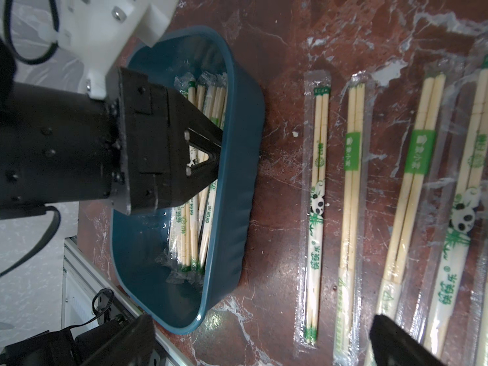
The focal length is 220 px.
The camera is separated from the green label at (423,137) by 142mm.
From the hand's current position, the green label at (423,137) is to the right.
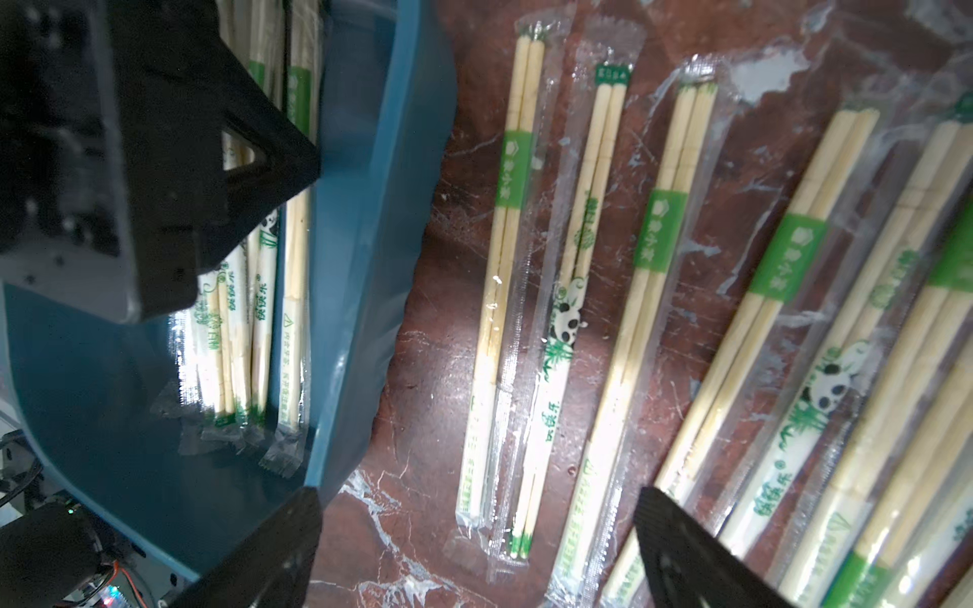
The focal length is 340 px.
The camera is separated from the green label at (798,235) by 113mm.
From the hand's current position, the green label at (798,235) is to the right.
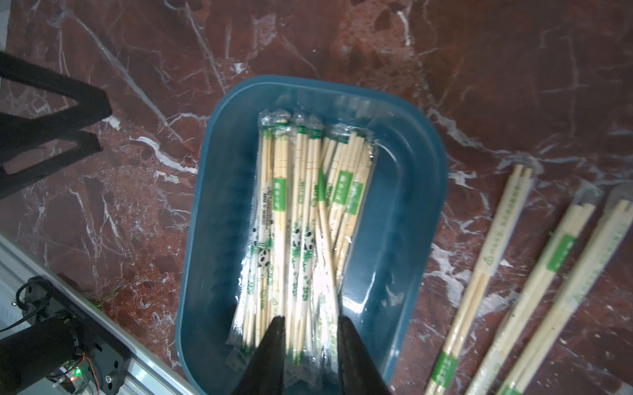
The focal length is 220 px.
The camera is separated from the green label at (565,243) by 159mm.
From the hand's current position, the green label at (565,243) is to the right.
